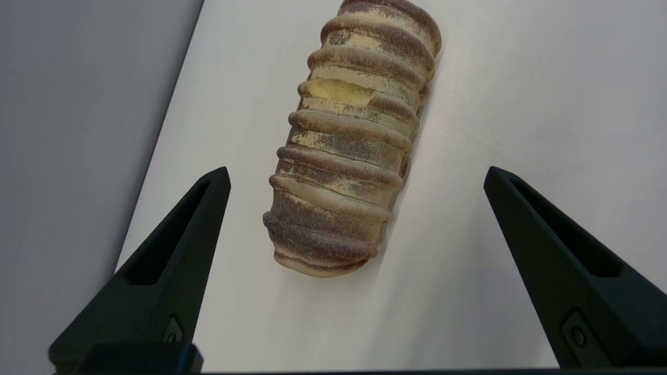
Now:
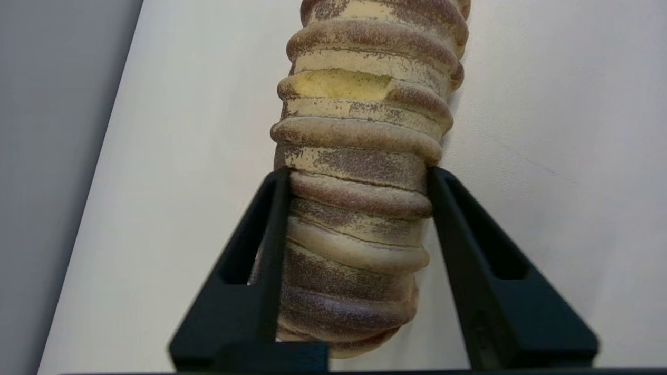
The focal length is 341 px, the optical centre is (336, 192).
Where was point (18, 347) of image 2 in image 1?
[88, 286]
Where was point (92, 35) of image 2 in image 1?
[157, 45]
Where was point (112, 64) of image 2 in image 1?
[169, 67]
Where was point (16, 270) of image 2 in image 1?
[93, 224]
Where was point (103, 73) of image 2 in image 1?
[162, 74]
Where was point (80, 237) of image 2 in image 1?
[136, 203]
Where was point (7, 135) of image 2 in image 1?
[98, 119]
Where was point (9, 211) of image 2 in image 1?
[93, 176]
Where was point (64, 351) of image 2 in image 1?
hidden
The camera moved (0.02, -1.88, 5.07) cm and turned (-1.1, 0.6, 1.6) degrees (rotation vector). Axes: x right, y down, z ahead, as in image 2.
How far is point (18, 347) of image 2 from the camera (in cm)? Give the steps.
Same point in image 1: (88, 286)
Lens distortion: small
With the camera's turn undone = (88, 286) rotated by (1.1, -0.6, -1.6) degrees = (86, 287)
Disparity in x = 86 - 18 = 68 px
Pixels from centre = 86 - 336 = -250 px
Depth = (focal length · move right - pixels from centre · move ahead) / disparity = (341 · 0.02 - (-250) · 5.07) / 68 = (6.82 - (-1267.5)) / 68 = 1274.32 / 68 = 18.7 cm
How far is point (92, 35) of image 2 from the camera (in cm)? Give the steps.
Same point in image 1: (157, 45)
Lens distortion: small
With the camera's turn undone = (157, 45) rotated by (1.1, -0.6, -1.6) degrees = (147, 42)
Disparity in x = 147 - 92 = 55 px
Pixels from centre = 147 - 336 = -189 px
Depth = (focal length · move right - pixels from centre · move ahead) / disparity = (341 · 0.02 - (-189) · 5.07) / 55 = (6.82 - (-958.23)) / 55 = 965.05 / 55 = 17.5 cm
